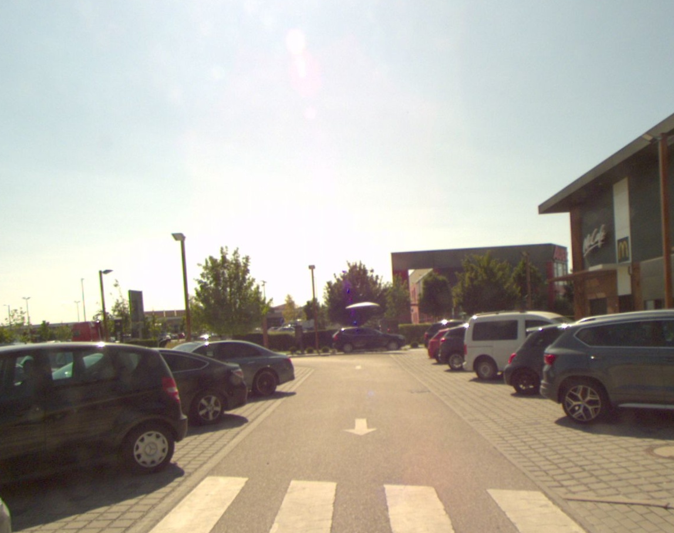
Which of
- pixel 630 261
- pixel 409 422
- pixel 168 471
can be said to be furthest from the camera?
pixel 630 261

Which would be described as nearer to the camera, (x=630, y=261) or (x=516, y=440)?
(x=516, y=440)

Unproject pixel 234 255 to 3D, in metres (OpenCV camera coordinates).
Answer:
(-4.25, -0.32, 23.07)

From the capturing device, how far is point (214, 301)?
23.1 meters

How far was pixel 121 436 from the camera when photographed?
230 inches

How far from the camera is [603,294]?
31811 millimetres

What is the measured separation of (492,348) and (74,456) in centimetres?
1110

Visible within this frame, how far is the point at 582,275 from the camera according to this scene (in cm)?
3120

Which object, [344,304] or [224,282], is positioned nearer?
[224,282]

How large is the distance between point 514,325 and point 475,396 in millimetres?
2545

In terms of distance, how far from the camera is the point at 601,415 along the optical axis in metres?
7.31

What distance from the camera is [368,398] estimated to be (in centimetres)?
1311

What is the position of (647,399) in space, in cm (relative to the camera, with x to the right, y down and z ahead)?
(420, 178, 682)

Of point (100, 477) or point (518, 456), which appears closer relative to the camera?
point (100, 477)

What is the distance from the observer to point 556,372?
7854 millimetres

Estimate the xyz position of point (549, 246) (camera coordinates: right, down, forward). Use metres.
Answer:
(31.27, -2.60, 77.98)

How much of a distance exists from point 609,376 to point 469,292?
33316 mm

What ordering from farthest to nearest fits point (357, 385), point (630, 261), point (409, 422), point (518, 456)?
point (630, 261) → point (357, 385) → point (409, 422) → point (518, 456)

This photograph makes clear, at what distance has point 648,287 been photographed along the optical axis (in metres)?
24.7

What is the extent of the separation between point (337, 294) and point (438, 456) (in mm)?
33145

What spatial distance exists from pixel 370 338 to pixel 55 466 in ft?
93.3

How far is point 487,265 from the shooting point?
1578 inches

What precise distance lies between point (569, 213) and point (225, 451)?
35.0 meters
